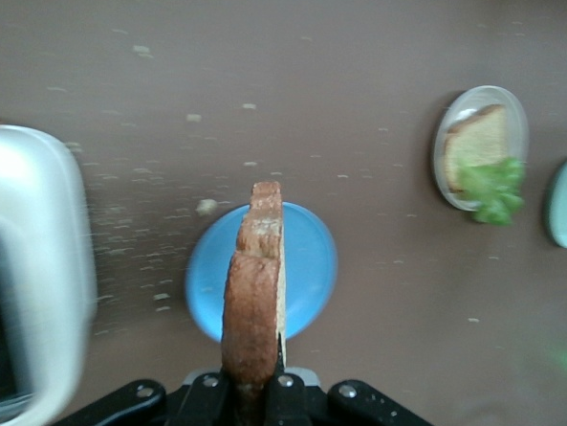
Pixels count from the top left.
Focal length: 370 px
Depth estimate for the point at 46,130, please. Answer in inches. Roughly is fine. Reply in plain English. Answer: In camera coordinates, the point at 46,130 has a depth of 14in.
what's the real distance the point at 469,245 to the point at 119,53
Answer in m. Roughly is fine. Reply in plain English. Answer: The Euclidean distance from the point at 469,245 to the point at 119,53 measures 0.62m.
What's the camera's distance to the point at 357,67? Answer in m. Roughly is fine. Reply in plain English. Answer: The estimated depth of the point at 357,67 from the camera is 0.49m.
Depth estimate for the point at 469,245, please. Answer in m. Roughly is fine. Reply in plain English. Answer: In this image, the depth of the point at 469,245 is roughly 0.66m.
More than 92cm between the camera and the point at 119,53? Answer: No
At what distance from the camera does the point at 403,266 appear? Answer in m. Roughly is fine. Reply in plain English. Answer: The z-distance from the camera to the point at 403,266 is 0.60m.
